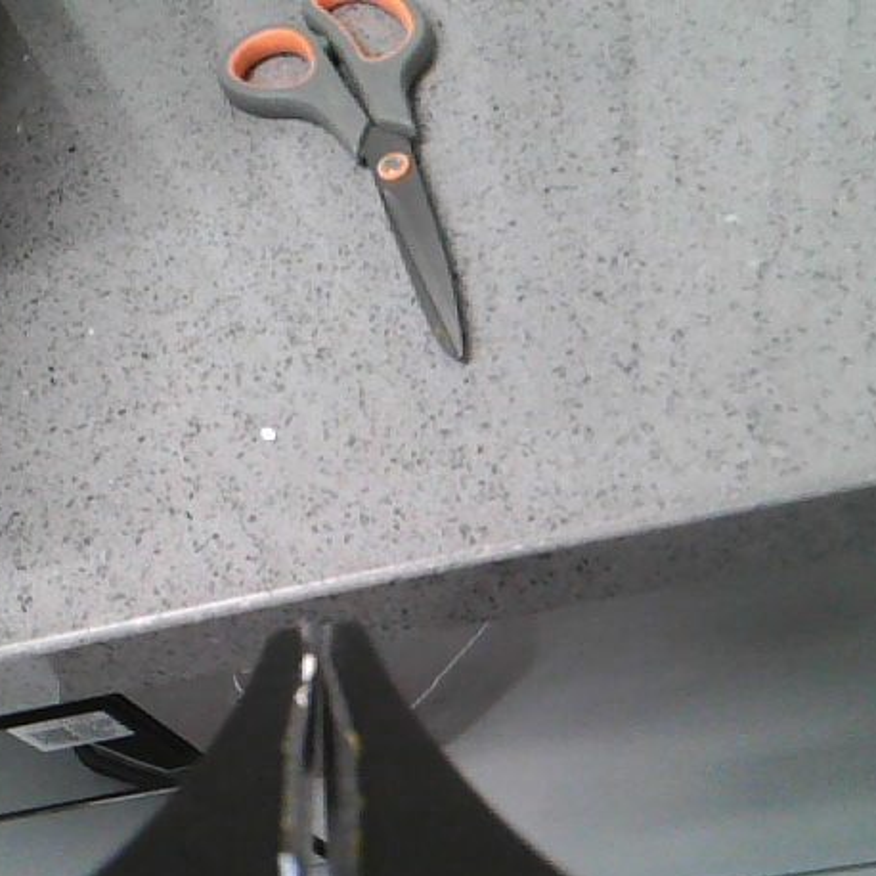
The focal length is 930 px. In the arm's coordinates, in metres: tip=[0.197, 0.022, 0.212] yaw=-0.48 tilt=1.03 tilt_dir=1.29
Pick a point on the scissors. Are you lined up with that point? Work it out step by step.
Scissors: at (373, 125)
Spot straight below the gripper: (478, 865)
Gap right in the image ≈ -0.003 m
Gap up in the image ≈ 0.237 m
Image right, in the arm's axes = (cos(yaw), sin(yaw)) = (cos(-0.48), sin(-0.48)) = (0.887, -0.462)
Image up, in the arm's axes = (-sin(yaw), cos(yaw)) = (0.462, 0.887)
Move = gap right * image right + gap up * image up = -0.003 * (0.887, -0.462) + 0.237 * (0.462, 0.887) = (0.107, 0.212) m
Target = tip + move = (0.197, 0.022) + (0.107, 0.212) = (0.304, 0.234) m
Distance to move = sqrt(0.107^2 + 0.212^2) = 0.237 m
Lined up (within 0.02 m)? 0.237 >= 0.02, so no
